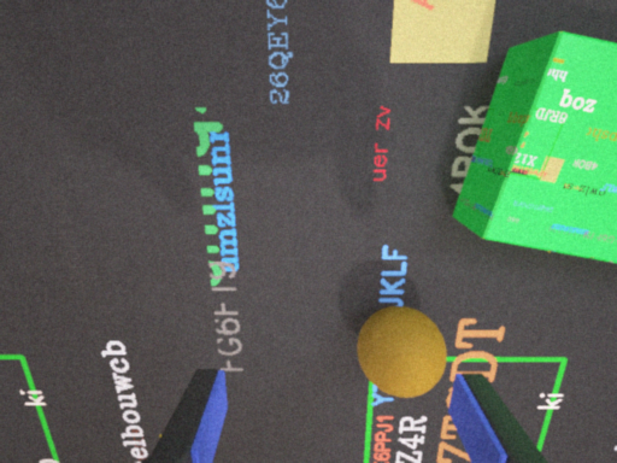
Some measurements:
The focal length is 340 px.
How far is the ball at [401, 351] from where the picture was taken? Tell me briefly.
It's about 14.1 centimeters away.
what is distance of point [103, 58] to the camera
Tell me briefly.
13.9 centimeters.
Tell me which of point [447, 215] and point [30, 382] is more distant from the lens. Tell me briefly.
Point [30, 382], it's more distant.
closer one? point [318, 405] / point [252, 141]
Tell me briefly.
Point [252, 141] sits closer.
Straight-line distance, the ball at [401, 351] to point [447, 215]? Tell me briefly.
approx 6.5 centimeters
